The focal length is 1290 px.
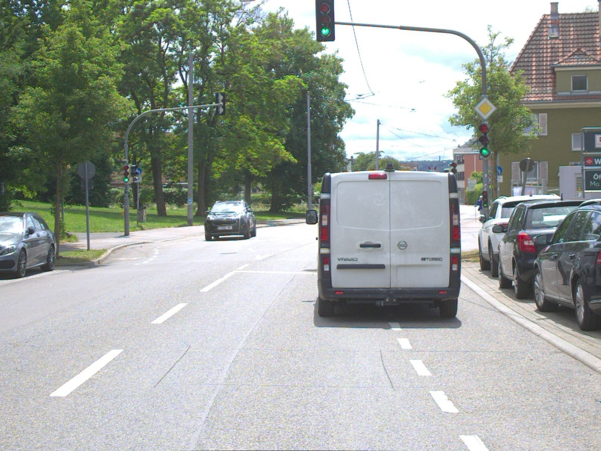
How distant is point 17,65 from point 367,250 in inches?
854

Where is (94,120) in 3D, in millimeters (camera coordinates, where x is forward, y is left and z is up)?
(34908, 5604, 2850)

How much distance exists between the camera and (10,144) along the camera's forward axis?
36.2m

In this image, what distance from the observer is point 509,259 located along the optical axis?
22372mm

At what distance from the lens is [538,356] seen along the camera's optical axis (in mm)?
13110

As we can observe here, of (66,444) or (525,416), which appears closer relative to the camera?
(66,444)

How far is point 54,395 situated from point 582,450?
13.5ft

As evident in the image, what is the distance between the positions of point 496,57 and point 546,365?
890 inches

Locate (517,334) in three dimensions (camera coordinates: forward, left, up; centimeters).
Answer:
(1521, -255, -128)

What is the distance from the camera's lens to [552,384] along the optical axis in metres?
11.1

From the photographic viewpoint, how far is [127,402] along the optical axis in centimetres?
972

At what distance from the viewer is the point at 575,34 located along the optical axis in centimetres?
7702

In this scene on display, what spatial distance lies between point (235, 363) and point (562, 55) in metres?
66.8

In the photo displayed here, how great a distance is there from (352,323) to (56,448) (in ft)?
29.7

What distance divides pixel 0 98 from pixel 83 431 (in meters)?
28.1

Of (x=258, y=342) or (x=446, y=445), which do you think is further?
(x=258, y=342)

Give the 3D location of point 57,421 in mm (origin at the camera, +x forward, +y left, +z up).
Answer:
(8906, 1687, -1346)

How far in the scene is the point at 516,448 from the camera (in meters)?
8.19

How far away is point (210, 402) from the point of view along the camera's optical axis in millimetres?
9866

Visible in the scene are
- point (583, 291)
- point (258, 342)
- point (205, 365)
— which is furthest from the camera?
point (583, 291)

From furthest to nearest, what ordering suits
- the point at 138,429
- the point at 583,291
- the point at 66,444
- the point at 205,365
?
the point at 583,291, the point at 205,365, the point at 138,429, the point at 66,444

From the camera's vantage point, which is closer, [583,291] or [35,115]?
[583,291]

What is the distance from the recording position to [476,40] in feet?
104
